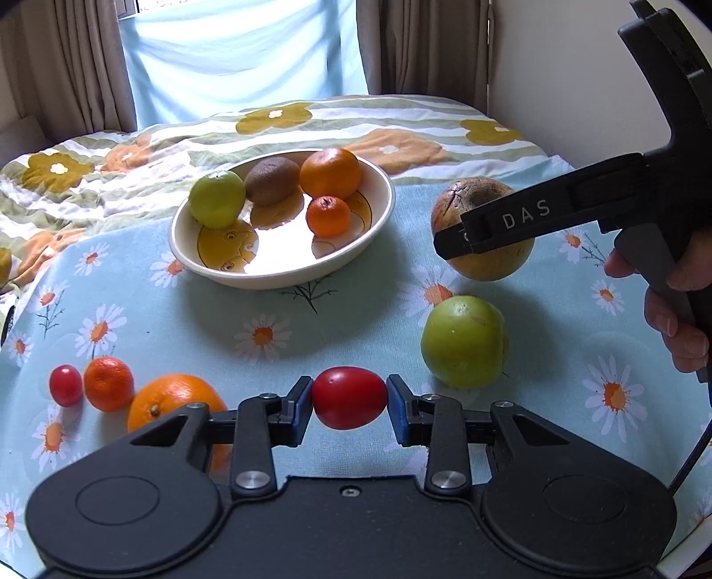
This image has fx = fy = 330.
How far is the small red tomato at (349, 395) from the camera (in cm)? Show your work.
Real span: about 2.6 cm
Edges: (344, 366), (355, 428)
Span in the image = sqrt((355 - 344)^2 + (428 - 366)^2) = 63 px
Depth = focal length * real span / span in the image = 330 * 2.6 / 63 = 13.6 cm
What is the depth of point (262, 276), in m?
0.204
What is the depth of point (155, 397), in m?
0.139
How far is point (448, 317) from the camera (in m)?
0.170
